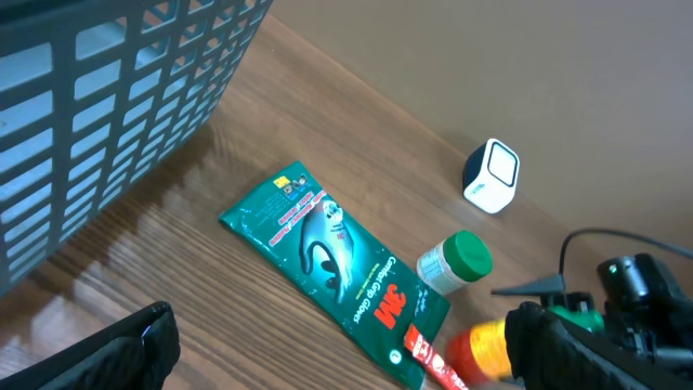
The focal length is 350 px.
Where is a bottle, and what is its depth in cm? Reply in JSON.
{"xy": [456, 263], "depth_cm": 44.4}
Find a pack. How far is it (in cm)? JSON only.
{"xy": [289, 218], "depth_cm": 41.4}
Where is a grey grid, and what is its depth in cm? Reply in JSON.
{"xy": [90, 131], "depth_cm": 20.2}
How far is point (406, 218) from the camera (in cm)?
56.1
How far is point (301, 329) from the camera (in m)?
0.364
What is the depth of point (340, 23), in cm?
68.0
